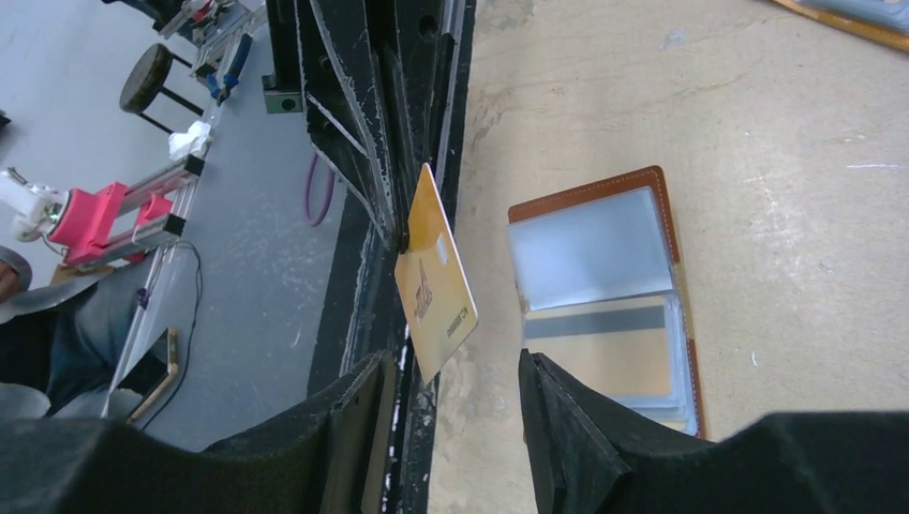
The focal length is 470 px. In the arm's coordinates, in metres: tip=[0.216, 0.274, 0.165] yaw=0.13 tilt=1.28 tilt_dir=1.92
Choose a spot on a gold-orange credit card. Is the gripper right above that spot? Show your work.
Gold-orange credit card: pixel (436, 299)
Spot straight below the gripper: (616, 427)
Gap right in the image: about -0.004 m
Gap up in the image: about 0.026 m
Image right, in the arm's axes = (cos(yaw), sin(yaw)) = (cos(0.13), sin(0.13)) = (0.992, 0.130)
Image up, in the arm's axes = (-sin(yaw), cos(yaw)) = (-0.130, 0.992)
Move = gap right * image right + gap up * image up = -0.004 * (0.992, 0.130) + 0.026 * (-0.130, 0.992) = (-0.007, 0.025) m
New position = tip + move = (0.216, 0.274) + (-0.007, 0.025) = (0.209, 0.299) m
Length of the move = sqrt((-0.007)^2 + 0.025^2) = 0.026 m
Lined up (within 0.02 m)? 0.026 >= 0.02, so no
